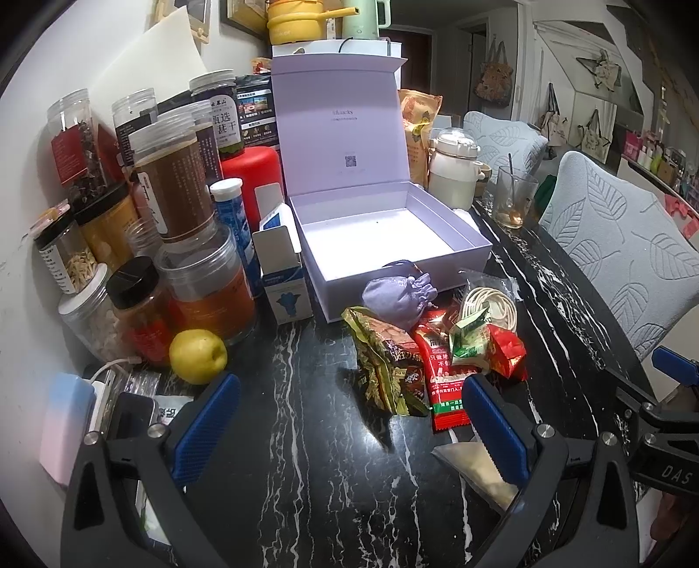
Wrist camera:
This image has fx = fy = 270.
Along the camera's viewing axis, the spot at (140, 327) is 20.1cm out.
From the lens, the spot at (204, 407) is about 7.8cm away.
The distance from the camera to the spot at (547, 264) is 37.1cm.
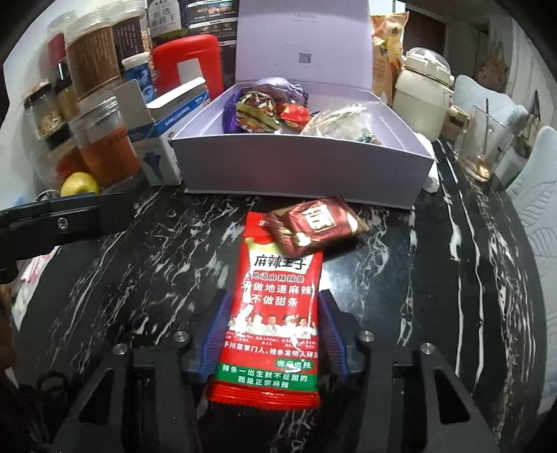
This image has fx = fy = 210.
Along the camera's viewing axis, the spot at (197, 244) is 15.5cm out.
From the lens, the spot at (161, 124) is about 15.1cm away.
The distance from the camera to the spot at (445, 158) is 25.0cm.
